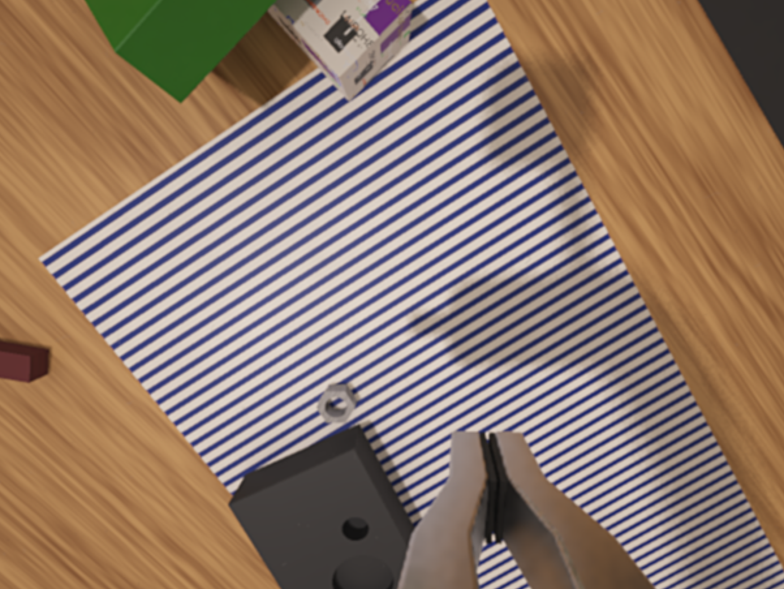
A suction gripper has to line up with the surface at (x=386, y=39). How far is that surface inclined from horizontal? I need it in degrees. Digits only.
89
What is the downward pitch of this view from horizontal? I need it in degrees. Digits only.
79
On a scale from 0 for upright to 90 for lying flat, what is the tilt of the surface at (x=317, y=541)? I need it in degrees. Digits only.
90
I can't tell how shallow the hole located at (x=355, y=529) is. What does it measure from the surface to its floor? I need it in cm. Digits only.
0.9
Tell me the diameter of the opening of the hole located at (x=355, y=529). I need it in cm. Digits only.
1.5
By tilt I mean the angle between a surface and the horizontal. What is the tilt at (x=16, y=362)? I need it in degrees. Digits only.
0
